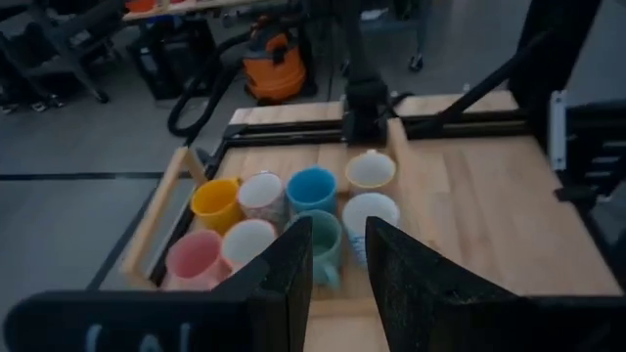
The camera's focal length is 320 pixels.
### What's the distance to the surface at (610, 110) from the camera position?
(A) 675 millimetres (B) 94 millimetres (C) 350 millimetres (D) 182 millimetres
A

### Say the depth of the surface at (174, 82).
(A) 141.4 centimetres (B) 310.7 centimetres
B

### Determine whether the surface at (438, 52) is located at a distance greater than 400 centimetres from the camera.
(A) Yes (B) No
B

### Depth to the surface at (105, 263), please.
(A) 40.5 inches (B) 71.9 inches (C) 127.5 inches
B

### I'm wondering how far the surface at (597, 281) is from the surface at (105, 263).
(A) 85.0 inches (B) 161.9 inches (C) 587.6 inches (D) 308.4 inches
A

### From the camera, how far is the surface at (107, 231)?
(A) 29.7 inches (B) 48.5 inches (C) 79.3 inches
C

